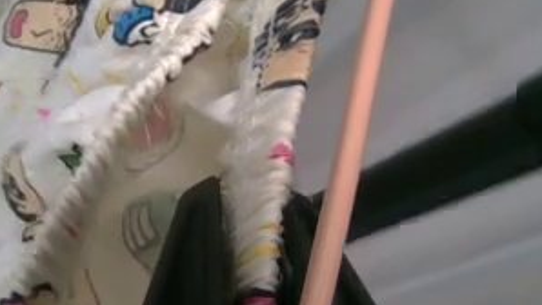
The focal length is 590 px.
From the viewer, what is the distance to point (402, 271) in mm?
1107

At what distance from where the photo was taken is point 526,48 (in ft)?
2.532

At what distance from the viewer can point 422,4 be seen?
77.8cm

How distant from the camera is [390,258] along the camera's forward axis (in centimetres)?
109.2

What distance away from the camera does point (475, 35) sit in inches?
30.76

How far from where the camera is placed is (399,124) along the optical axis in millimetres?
903

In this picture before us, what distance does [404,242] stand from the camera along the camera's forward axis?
3.452ft
